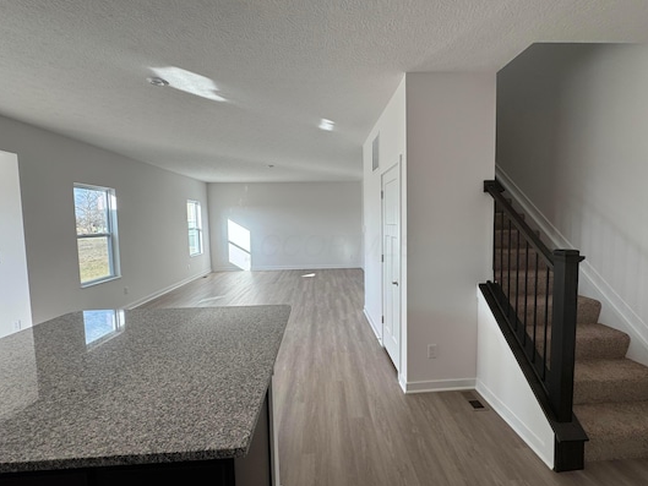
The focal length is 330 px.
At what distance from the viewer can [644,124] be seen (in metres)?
2.23

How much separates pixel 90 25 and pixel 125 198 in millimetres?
4356

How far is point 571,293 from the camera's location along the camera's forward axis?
1694 mm

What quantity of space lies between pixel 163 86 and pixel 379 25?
1.79 m

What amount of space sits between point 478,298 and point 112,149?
5.44 meters

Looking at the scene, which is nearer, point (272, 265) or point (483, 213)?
point (483, 213)

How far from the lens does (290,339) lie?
13.1 feet

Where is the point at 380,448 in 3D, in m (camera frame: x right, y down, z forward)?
(0.35, 1.28, 2.05)

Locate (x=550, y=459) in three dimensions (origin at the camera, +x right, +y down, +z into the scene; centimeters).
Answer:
(128, 122, 182)

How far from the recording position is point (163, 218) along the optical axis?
6984mm

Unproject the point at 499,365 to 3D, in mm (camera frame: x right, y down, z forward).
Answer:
(1273, 889, 2362)

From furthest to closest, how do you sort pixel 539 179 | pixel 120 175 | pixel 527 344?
pixel 120 175, pixel 539 179, pixel 527 344

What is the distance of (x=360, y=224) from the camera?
9.49 m

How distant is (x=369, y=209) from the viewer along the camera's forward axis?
14.9 ft

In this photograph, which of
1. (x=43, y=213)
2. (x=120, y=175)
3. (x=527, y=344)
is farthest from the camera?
(x=120, y=175)

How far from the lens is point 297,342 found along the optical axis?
3.91m

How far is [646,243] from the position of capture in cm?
222

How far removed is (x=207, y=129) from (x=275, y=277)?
196 inches

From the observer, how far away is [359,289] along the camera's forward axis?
6749 mm

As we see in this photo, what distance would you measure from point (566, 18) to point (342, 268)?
25.8ft

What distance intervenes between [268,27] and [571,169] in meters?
2.80

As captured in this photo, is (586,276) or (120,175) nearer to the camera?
(586,276)
